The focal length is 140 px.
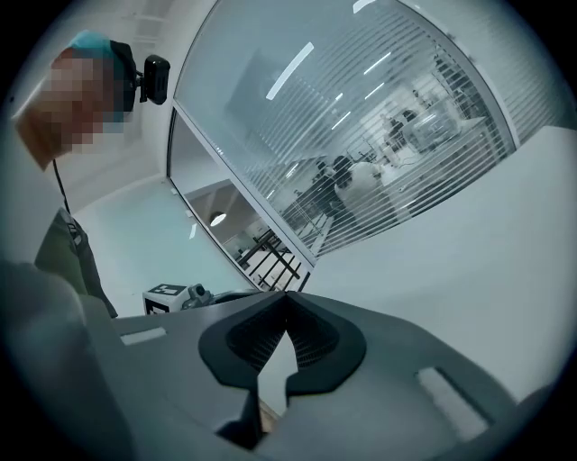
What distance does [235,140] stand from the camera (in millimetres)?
600

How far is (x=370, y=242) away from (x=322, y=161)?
1.188 feet

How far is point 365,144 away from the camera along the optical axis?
1.246 ft

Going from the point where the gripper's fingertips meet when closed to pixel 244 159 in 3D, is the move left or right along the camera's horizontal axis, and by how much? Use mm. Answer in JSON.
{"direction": "left", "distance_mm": 225}

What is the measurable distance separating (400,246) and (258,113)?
73.6 cm

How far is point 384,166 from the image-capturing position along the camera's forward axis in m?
0.381

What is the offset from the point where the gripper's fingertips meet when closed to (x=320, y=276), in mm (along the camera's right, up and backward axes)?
(130, -155, -424)

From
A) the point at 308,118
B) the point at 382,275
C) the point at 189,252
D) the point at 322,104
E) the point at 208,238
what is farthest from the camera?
the point at 208,238

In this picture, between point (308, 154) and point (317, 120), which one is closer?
point (317, 120)

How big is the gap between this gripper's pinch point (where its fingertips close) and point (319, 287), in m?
0.423

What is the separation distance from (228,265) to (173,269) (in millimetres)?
533

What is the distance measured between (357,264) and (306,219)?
30.7cm

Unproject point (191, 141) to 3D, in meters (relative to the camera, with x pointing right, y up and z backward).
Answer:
(-1.022, 0.875, -1.094)

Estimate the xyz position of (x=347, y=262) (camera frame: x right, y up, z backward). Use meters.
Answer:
(0.220, -0.140, -0.492)

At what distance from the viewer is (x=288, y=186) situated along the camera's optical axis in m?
0.609

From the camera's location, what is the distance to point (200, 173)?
1559 mm

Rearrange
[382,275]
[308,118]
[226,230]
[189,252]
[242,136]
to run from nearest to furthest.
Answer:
[382,275] < [308,118] < [242,136] < [189,252] < [226,230]

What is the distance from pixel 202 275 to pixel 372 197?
143.0cm

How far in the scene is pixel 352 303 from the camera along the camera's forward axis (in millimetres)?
313

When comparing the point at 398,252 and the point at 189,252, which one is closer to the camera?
the point at 398,252

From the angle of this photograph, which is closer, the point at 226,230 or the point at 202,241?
the point at 202,241

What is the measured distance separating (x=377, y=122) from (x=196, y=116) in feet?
3.211

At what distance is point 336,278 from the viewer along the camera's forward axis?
45.2 centimetres

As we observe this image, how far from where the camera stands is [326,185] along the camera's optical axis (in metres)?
0.522

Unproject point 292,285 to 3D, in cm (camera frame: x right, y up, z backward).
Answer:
(3.5, -94.1, -203.7)

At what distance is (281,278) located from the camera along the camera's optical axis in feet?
6.796

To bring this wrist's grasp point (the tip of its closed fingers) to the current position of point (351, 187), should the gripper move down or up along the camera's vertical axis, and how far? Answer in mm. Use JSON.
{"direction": "up", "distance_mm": 197}
